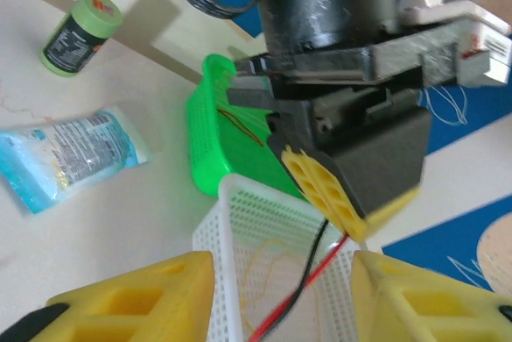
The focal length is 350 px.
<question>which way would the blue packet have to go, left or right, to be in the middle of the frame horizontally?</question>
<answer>right</answer>
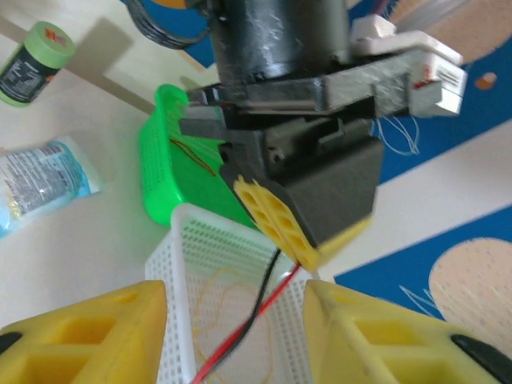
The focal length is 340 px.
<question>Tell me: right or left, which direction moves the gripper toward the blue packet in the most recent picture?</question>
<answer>left</answer>
